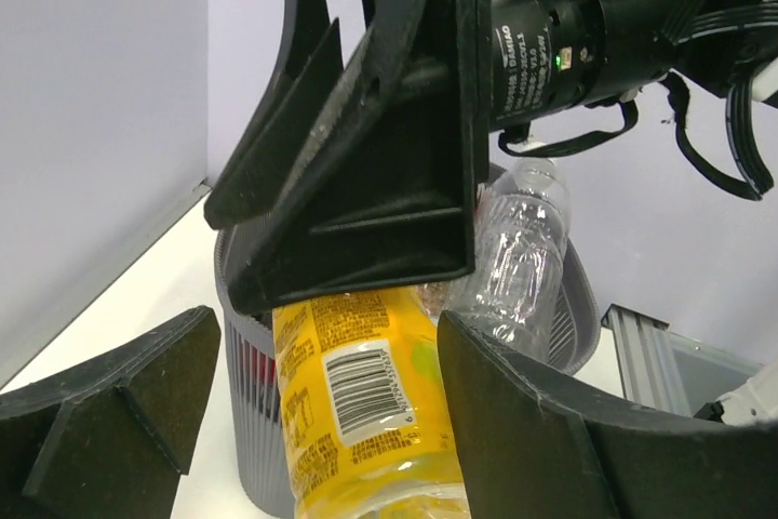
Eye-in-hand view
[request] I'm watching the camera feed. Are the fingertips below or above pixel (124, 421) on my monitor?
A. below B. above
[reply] B
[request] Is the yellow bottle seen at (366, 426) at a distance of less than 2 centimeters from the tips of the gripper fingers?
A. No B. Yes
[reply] A
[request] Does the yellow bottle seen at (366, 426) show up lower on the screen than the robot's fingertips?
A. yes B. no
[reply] A
